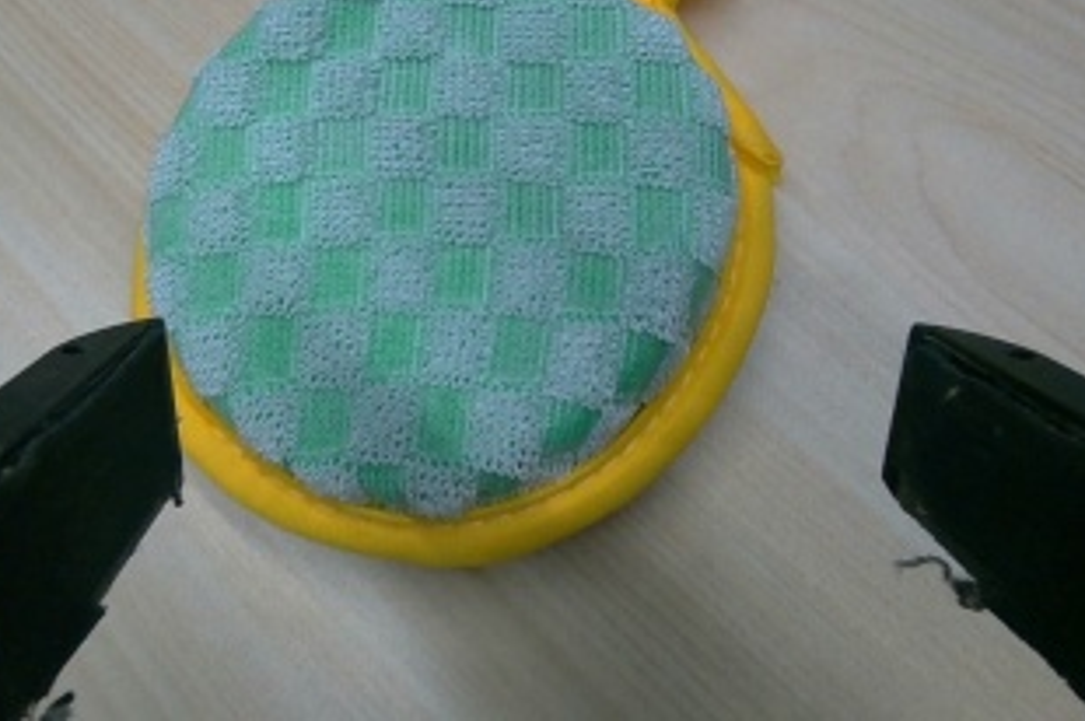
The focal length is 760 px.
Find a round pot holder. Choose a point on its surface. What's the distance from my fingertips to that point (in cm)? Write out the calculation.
Where the fingertips would meet: pixel (524, 344), depth ~ 11.2 cm
Round pot holder: pixel (456, 257), depth ~ 12.6 cm
Ahead = object depth - fingertip depth = 12.6 - 11.2 = 1.4 cm
Right of the fingertips ~ -1.0 cm
Down from the fingertips ~ -1.4 cm
Distance = sqrt(ahead**2 + right**2 + down**2) = sqrt(1.4**2 + (-1.0)**2 + (-1.4)**2) = 2.2 cm
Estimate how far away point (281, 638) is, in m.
0.140
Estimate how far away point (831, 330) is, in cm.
14.6
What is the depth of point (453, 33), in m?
0.136
